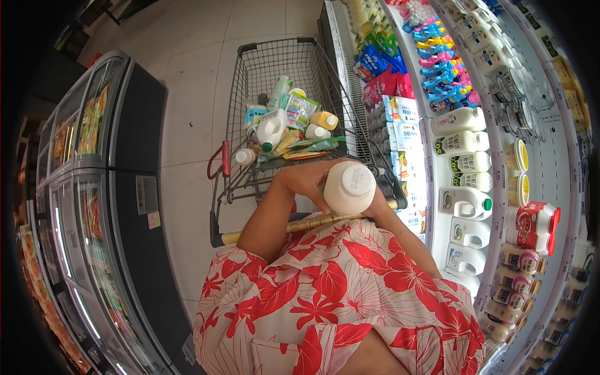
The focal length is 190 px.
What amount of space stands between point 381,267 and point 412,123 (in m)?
0.71

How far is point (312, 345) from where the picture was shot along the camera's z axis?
0.14 m

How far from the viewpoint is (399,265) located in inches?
10.89

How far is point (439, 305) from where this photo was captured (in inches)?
7.51

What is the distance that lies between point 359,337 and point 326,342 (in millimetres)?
35

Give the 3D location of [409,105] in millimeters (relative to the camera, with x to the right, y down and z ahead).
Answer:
(483, -426, 733)

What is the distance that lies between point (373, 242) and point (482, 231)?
1.748ft

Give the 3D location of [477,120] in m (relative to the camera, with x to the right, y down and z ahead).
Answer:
(0.555, -0.248, 0.401)

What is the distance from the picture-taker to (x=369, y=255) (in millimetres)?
309

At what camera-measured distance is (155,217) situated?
117.7 cm

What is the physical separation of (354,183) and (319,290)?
0.452ft

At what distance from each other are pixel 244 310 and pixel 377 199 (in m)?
0.33

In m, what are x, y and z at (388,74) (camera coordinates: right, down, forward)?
(0.403, -0.605, 0.749)

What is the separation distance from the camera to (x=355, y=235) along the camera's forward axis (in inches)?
13.87

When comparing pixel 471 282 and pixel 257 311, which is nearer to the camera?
pixel 257 311

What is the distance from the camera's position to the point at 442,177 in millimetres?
640

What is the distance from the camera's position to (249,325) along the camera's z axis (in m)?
0.17

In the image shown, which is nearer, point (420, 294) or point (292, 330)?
point (292, 330)

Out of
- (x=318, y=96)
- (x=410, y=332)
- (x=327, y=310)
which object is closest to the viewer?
(x=410, y=332)

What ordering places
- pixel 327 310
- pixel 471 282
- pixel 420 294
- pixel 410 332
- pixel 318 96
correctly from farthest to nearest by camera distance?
pixel 318 96
pixel 471 282
pixel 420 294
pixel 327 310
pixel 410 332

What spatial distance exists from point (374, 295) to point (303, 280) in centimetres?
9.6

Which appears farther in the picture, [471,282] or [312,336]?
[471,282]

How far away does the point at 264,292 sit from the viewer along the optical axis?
221mm
